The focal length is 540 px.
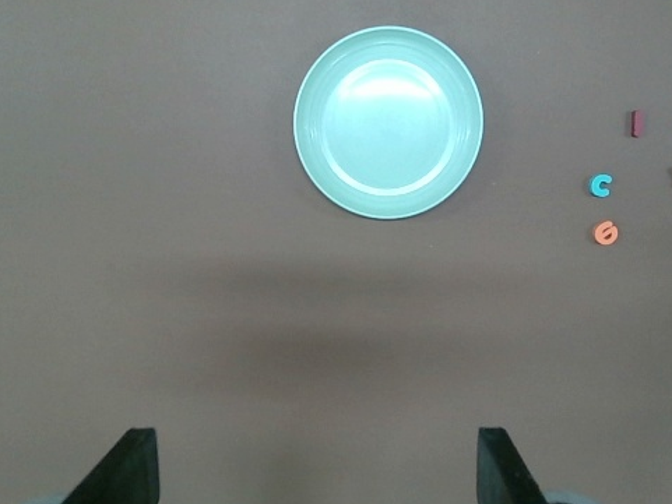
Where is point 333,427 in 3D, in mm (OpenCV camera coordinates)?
(-3, 211, 658)

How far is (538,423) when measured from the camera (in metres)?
0.647

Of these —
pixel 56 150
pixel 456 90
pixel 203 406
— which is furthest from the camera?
pixel 203 406

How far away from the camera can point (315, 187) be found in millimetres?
599

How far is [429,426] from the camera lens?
0.653 meters

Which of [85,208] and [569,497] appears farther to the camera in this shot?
[569,497]

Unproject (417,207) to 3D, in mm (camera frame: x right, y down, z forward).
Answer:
(87, -48, 579)

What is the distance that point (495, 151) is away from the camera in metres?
0.584

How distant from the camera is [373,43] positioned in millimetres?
549

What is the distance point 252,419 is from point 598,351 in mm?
418

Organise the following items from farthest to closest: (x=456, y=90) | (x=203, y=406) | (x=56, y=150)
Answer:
(x=203, y=406), (x=56, y=150), (x=456, y=90)

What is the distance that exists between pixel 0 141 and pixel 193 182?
21.7 cm

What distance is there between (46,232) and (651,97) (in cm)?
68.7

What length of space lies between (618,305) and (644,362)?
80 mm

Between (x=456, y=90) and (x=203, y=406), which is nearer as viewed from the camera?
(x=456, y=90)

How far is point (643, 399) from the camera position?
0.637 m

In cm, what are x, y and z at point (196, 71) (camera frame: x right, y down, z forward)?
(-14.9, -19.4, 57.8)

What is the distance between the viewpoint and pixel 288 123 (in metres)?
0.586

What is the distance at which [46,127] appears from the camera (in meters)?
0.596

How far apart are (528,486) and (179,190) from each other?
546mm

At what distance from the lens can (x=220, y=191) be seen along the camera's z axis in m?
0.604

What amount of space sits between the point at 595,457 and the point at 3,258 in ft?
2.425

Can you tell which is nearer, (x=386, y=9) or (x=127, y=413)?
(x=386, y=9)
